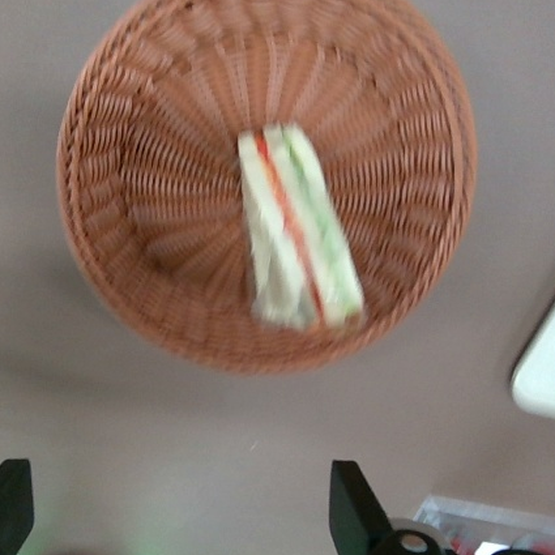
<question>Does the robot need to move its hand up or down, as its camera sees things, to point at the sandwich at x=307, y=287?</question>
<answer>Up.</answer>
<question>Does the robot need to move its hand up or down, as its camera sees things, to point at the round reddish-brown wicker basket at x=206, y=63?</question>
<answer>Up.</answer>
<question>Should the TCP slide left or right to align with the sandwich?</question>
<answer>Right.</answer>
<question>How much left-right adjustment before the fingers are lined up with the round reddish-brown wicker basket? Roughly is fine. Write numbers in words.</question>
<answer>Two millimetres to the right.</answer>
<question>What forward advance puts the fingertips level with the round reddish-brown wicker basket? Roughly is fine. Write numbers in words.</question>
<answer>Two hundred thirty-one millimetres.</answer>
